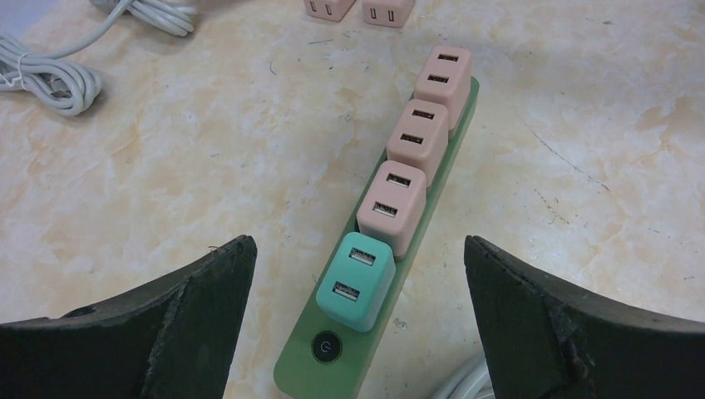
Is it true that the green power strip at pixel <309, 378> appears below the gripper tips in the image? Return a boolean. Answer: True.
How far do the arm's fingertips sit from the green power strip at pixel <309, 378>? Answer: About 93 mm straight-line.
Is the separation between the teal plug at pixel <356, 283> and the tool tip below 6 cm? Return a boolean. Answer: True
